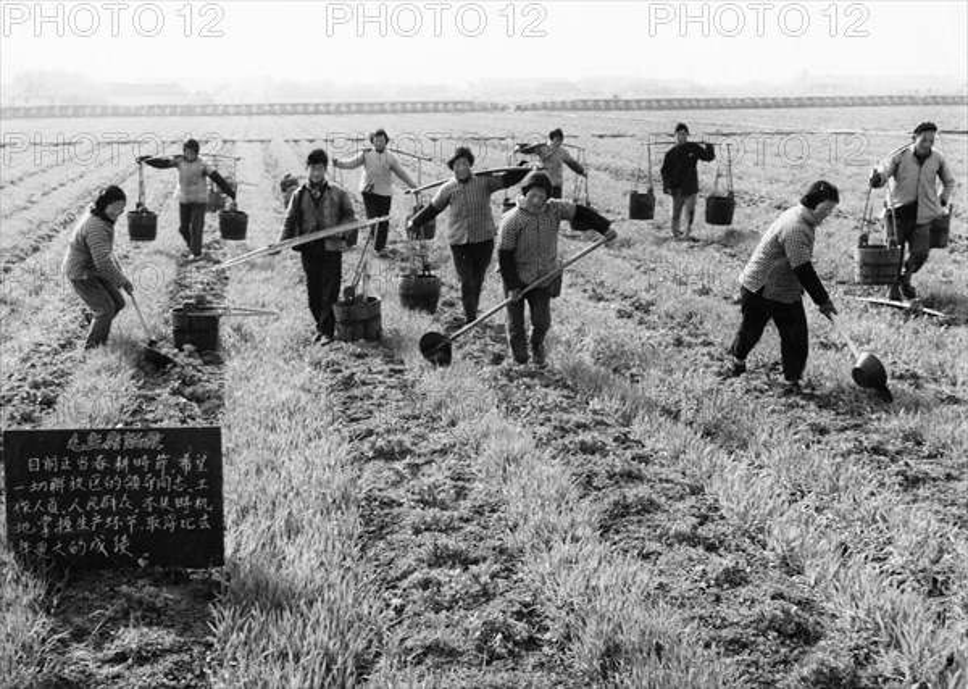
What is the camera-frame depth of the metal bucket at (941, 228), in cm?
1041.4
